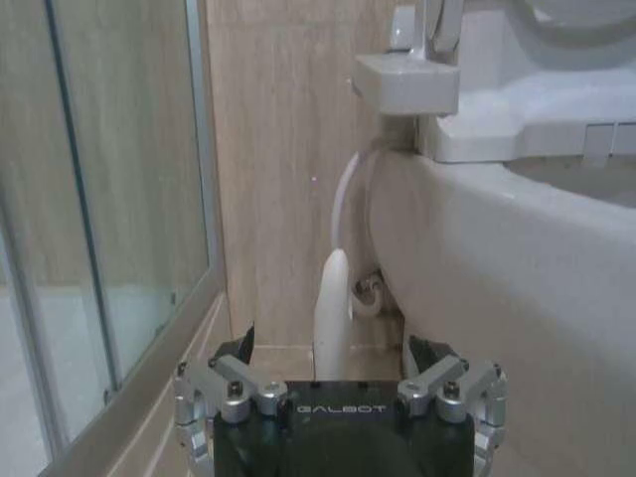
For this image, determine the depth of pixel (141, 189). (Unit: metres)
The depth is 0.50 m.
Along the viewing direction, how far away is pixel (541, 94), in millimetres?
It's about 374 mm away.
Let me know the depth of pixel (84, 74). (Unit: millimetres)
Approximately 377 mm.
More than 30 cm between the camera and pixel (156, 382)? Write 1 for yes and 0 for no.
1
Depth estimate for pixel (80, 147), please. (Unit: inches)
Its depth is about 15 in.
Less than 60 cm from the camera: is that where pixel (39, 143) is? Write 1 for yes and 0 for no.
1
